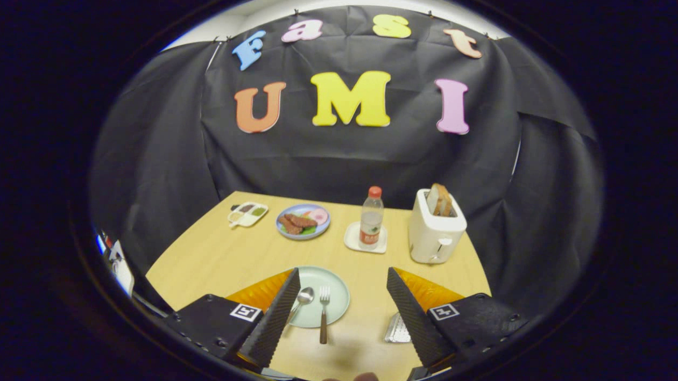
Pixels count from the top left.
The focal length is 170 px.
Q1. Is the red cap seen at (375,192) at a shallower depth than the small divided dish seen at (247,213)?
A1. yes

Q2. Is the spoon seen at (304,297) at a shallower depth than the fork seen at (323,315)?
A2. no

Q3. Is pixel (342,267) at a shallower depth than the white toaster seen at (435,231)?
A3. no

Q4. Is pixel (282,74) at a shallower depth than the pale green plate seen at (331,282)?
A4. no

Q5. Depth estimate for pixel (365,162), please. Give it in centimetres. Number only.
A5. 73.3

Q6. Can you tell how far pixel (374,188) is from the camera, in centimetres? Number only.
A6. 40.6

